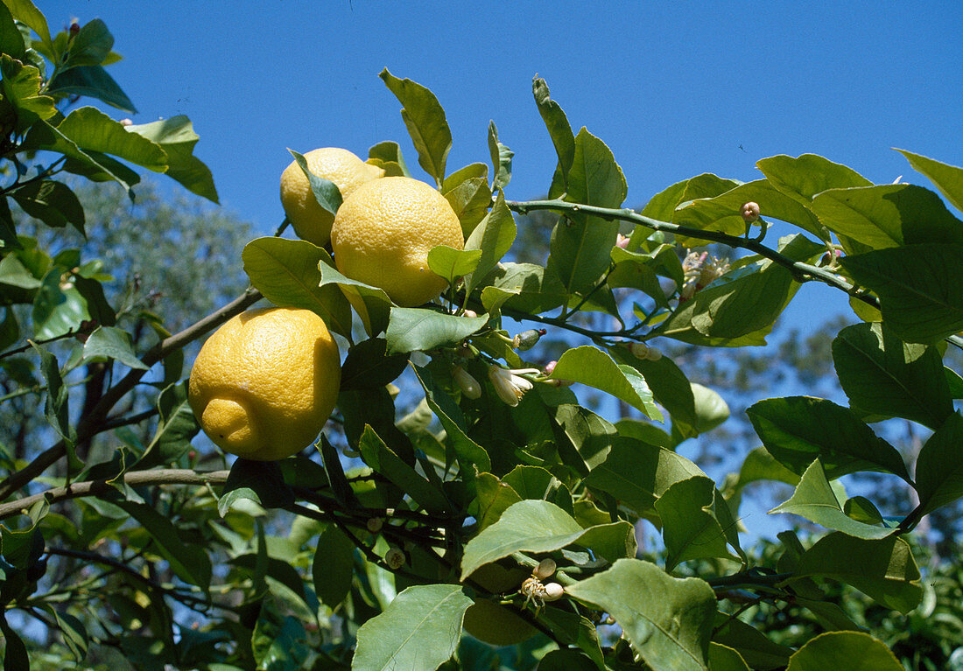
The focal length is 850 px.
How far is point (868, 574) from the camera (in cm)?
40.8
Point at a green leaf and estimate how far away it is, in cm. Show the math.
Position in the image: (544, 535)
Edges: (465, 545), (633, 531)
Size in the image = sqrt((633 - 465)^2 + (545 - 531)^2) = 169 px
Physical size: about 7.2 cm
Distance from the camera = focal length * physical size / size in the image = 850 * 7.2 / 169 = 36.2 cm
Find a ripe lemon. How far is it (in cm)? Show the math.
Position in the image: (265, 383)
Edges: (214, 443), (319, 318)
Size in the image = sqrt((319 - 214)^2 + (443 - 318)^2) = 163 px
Physical size: about 8.5 cm
Distance from the camera = focal length * physical size / size in the image = 850 * 8.5 / 163 = 44.3 cm
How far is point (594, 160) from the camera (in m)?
0.51
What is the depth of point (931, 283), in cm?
40.2
